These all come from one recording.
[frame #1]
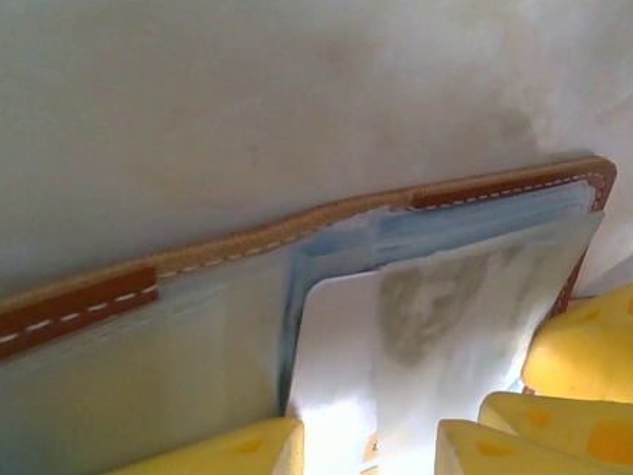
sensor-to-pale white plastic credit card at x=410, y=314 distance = 3.9 inches
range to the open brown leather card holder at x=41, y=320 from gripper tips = 2.2 inches
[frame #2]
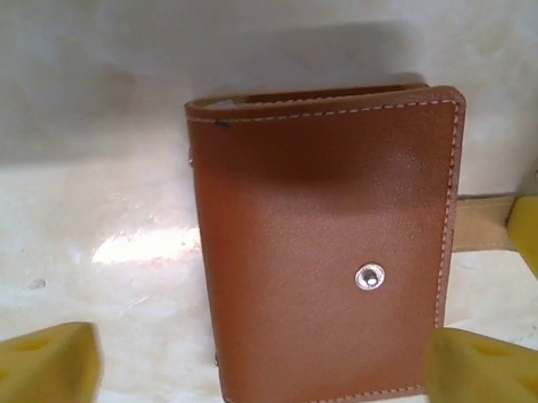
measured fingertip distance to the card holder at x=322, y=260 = 1.7 inches
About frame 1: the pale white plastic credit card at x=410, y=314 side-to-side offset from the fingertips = right by 0.3 inches
